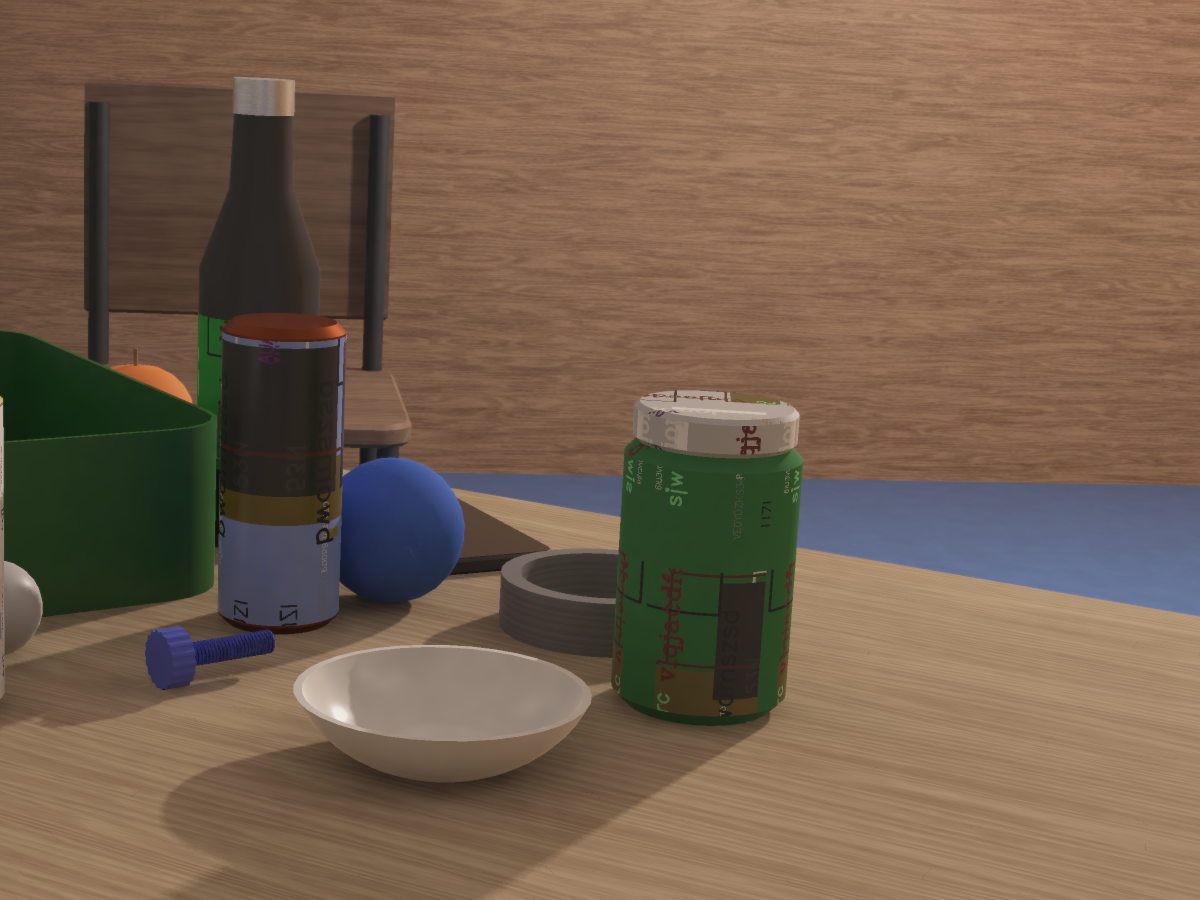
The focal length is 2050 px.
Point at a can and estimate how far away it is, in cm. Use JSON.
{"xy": [281, 471], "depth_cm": 86.9}
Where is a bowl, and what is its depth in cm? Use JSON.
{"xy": [441, 709], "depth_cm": 78.4}
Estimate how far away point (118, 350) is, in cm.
422.5
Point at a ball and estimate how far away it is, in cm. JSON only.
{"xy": [398, 530], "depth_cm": 90.9}
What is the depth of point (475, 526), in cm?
106.1
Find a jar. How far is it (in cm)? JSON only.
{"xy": [707, 556], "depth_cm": 78.2}
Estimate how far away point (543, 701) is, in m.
0.77
